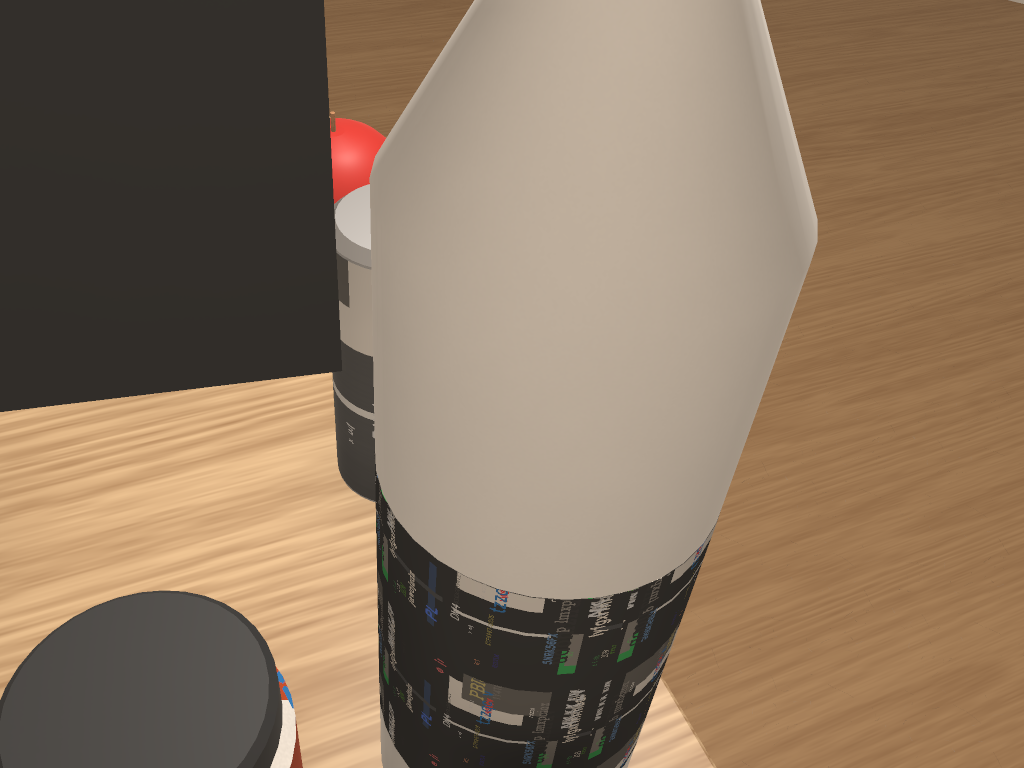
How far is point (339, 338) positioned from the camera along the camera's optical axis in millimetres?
324

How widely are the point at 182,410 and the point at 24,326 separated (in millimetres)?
173

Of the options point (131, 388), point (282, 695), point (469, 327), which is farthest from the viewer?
point (131, 388)

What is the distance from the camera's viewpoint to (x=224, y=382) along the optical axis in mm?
324

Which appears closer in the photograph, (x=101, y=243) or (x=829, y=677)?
(x=101, y=243)

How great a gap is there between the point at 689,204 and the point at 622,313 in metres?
0.02

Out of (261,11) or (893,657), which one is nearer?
(261,11)

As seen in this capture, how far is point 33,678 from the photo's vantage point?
22.1 centimetres

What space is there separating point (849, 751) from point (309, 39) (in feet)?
3.19

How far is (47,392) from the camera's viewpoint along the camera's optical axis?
1.011ft

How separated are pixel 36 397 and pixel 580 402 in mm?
207

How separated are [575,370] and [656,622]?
96 millimetres

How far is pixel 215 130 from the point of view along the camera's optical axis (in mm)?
263

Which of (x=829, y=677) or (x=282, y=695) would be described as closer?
(x=282, y=695)

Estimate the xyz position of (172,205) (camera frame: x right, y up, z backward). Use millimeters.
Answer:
(-94, 49, -275)

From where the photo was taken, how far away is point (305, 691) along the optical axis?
0.36 meters

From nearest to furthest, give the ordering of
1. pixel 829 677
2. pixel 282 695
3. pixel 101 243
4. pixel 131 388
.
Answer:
1. pixel 282 695
2. pixel 101 243
3. pixel 131 388
4. pixel 829 677

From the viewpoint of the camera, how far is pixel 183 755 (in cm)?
21.1

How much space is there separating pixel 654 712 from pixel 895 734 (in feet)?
2.56

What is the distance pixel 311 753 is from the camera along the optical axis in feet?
1.14

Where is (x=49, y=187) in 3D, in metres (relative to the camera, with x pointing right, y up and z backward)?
(-0.121, 0.052, -0.262)

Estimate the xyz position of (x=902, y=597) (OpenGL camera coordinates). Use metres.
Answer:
(0.452, -0.247, -1.154)

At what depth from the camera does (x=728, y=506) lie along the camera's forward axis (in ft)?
4.04
